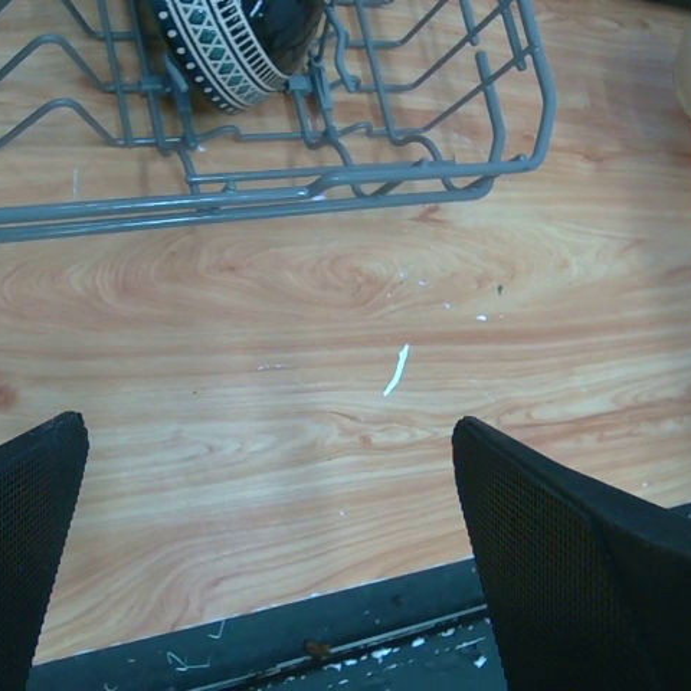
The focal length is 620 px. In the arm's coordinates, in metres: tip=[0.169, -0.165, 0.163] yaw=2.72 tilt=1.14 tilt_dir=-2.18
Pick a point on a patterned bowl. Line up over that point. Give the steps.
Patterned bowl: at (238, 42)
Where the gripper would land: (140, 459)
Offset right in the image ≈ 0.012 m
Offset up in the image ≈ 0.166 m
Image right, in the arm's axes = (cos(yaw), sin(yaw)) = (cos(2.72), sin(2.72)) = (-0.912, 0.409)
Image up, in the arm's axes = (-sin(yaw), cos(yaw)) = (-0.409, -0.912)
Move = offset right × image right + offset up × image up = 0.012 × (-0.912, 0.409) + 0.166 × (-0.409, -0.912) = (-0.079, -0.146) m
Goal = tip + move = (0.169, -0.165) + (-0.079, -0.146) = (0.090, -0.311) m
Distance to move = √((-0.079)² + (-0.146)²) = 0.166 m
Lined up before moving (within 0.02 m)? 0.166 ≥ 0.02, so no
